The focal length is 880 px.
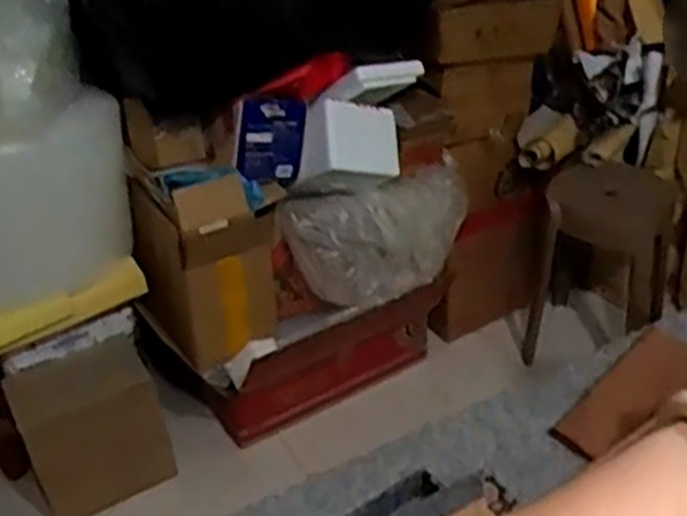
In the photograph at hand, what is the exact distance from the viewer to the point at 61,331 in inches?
73.09

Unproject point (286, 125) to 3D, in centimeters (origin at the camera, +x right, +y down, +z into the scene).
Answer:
(-11.8, -27.3, 181.6)

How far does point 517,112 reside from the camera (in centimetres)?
210.0

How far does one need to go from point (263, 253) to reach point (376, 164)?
12.15 inches

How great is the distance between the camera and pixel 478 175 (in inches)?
83.45

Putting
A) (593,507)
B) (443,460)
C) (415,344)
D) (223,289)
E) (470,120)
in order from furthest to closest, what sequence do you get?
1. (415,344)
2. (470,120)
3. (223,289)
4. (443,460)
5. (593,507)

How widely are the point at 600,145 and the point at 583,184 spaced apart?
128 mm

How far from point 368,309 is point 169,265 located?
0.443 meters

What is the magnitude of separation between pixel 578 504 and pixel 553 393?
71.6 cm

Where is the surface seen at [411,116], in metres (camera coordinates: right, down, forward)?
(0.151, -0.315, 1.961)

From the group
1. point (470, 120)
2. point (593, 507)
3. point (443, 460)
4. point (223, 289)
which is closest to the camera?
point (593, 507)

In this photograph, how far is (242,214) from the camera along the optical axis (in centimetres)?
175.7

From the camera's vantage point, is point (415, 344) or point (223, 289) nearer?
point (223, 289)

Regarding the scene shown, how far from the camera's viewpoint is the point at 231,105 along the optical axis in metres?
1.779

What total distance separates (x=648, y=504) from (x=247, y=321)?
5.062ft

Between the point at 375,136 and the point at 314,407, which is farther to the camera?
the point at 314,407

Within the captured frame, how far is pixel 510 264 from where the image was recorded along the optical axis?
2264mm

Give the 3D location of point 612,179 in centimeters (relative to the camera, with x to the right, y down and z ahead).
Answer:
(63.3, -18.5, 208.9)

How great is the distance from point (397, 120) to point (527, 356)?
2.155 ft

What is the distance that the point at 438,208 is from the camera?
1.977 meters

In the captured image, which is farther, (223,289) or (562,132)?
(562,132)

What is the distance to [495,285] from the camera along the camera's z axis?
2.289 m

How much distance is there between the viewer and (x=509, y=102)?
206.6 centimetres
